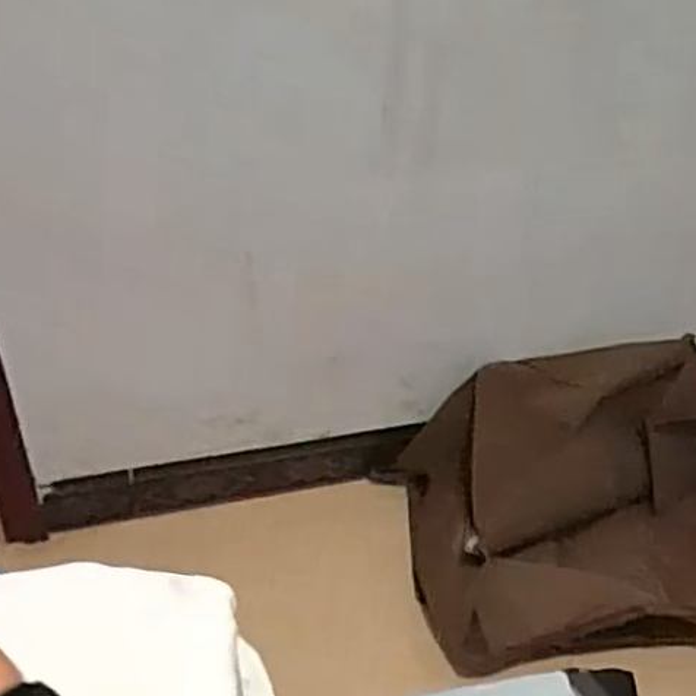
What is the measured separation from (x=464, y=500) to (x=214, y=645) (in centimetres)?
103.7

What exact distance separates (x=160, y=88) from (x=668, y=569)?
3.402ft

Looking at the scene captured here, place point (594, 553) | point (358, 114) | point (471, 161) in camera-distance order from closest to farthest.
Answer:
1. point (358, 114)
2. point (471, 161)
3. point (594, 553)

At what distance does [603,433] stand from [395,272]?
1.504 feet

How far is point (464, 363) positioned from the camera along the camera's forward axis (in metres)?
1.60

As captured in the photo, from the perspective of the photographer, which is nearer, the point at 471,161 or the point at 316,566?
the point at 471,161

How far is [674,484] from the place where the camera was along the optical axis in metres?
1.49

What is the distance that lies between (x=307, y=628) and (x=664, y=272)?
98.3 centimetres

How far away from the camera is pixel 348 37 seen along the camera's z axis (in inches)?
43.28

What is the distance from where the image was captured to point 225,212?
53.73 inches

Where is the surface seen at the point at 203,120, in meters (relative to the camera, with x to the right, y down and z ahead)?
(-0.182, -0.290, 1.257)

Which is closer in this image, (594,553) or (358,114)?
(358,114)

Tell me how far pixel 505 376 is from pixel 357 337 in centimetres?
27.3

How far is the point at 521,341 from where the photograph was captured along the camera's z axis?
68.48 inches

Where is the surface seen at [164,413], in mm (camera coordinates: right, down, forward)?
(-297, 110, 1556)

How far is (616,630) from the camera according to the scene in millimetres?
1354

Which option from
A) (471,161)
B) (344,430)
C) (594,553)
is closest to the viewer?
(471,161)

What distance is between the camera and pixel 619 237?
1.78 meters

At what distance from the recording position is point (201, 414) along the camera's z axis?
5.134ft

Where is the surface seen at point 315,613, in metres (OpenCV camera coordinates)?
(-0.052, 0.429, 1.472)

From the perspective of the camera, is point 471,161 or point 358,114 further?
point 471,161

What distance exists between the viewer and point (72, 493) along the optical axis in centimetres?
158.3

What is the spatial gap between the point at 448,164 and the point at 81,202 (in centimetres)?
51.4
